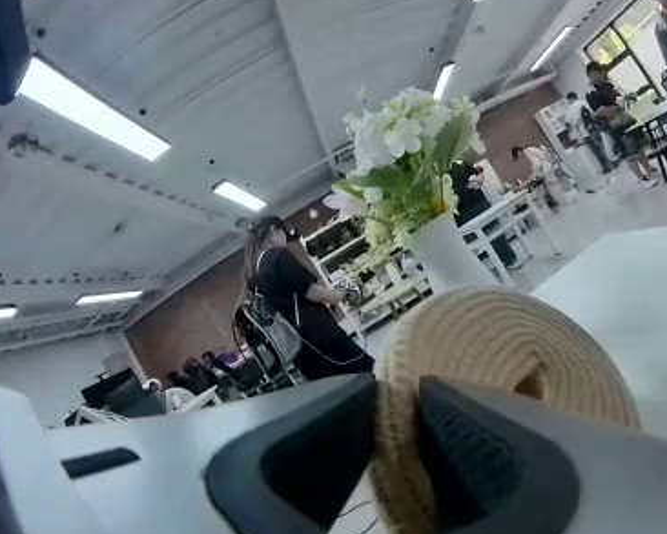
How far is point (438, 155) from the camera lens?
0.852 ft

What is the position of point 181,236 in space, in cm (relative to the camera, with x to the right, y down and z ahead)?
(-251.5, -46.9, 441.7)

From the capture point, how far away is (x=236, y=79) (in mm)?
2125

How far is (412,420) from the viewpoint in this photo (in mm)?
103

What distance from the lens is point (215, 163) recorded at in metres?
3.181

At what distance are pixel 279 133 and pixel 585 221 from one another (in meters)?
4.032

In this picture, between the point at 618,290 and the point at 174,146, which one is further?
the point at 174,146

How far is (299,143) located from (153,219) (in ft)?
7.376

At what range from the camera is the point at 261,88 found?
2375 mm

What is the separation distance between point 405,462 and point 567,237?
360.3 cm

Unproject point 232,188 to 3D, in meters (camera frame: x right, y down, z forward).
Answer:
(-1.214, -0.898, 3.189)

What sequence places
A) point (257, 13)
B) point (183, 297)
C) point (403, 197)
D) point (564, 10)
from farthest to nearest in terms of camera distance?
point (183, 297), point (564, 10), point (257, 13), point (403, 197)

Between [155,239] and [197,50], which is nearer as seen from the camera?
[197,50]

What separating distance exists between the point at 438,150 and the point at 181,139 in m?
2.977

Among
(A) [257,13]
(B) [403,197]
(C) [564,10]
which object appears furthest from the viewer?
(C) [564,10]

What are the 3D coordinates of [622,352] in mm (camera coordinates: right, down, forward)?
(322, 110, 203)

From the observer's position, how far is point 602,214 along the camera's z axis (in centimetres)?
225.3

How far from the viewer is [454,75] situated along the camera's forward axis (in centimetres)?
347.7

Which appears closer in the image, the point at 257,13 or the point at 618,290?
the point at 618,290

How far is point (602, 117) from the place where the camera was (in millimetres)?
1967

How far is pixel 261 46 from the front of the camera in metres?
1.897

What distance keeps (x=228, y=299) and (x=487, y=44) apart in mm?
6171

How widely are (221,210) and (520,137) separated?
5.451 meters
